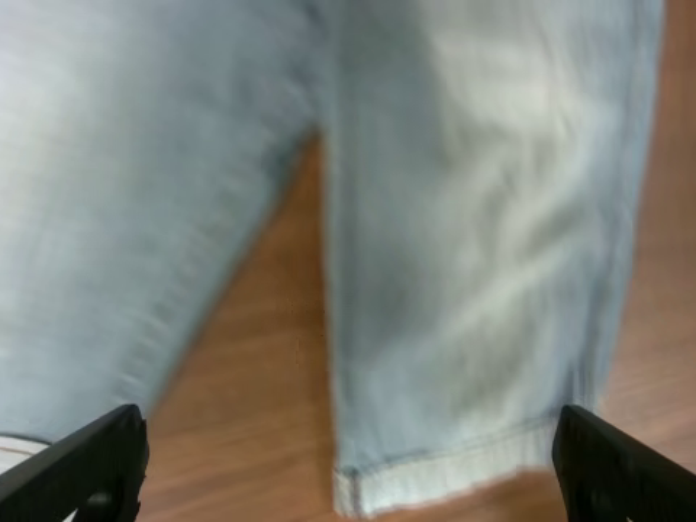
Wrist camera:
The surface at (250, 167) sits ten inches from the camera.
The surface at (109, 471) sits three inches from the camera.
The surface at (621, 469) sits three inches from the camera.
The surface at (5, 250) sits nine inches from the camera.
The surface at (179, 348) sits ten inches from the camera.
